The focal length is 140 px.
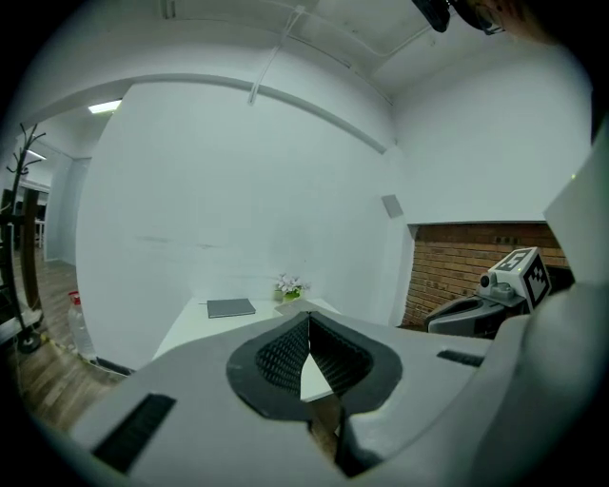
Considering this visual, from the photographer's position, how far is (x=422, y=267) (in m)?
1.104

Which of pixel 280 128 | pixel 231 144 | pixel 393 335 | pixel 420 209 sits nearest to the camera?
pixel 393 335

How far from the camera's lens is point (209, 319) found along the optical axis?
1.655 feet

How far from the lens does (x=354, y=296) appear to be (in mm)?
1103

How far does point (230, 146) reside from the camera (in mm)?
686

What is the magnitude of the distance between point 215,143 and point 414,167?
1.622 meters

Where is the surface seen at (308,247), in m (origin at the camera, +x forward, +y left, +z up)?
(0.917, -0.022, -0.034)

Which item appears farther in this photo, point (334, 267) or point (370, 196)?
point (370, 196)

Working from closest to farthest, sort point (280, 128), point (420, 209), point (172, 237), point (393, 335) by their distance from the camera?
1. point (393, 335)
2. point (172, 237)
3. point (280, 128)
4. point (420, 209)

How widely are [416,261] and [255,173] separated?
4.998ft

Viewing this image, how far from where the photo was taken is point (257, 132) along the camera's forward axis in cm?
74.1

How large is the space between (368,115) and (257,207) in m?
1.409

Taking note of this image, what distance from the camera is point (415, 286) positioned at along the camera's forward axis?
113.3 centimetres

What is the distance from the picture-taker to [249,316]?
0.605 meters

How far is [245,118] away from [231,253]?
33.26 inches

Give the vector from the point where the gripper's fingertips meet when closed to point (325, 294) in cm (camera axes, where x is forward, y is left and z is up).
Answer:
(87.3, -13.8, -31.8)

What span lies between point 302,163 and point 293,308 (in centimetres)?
86.1

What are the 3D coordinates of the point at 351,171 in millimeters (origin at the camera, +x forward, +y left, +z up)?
(1052, -370, 567)

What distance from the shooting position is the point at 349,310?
3.573 feet

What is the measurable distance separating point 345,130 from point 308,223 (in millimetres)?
903

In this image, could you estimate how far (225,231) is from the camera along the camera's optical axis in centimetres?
70.8

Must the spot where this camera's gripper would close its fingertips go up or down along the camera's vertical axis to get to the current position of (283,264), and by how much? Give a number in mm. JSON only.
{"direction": "down", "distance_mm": 82}

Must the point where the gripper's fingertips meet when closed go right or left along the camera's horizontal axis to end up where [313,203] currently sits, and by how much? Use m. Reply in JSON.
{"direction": "right", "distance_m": 0.046}

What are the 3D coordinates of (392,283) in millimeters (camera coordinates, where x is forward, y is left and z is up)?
(1161, -790, -377)

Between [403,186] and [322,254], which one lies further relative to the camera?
[403,186]

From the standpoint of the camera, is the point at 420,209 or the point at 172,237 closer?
the point at 172,237

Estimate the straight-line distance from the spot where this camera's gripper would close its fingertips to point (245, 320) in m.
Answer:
0.608
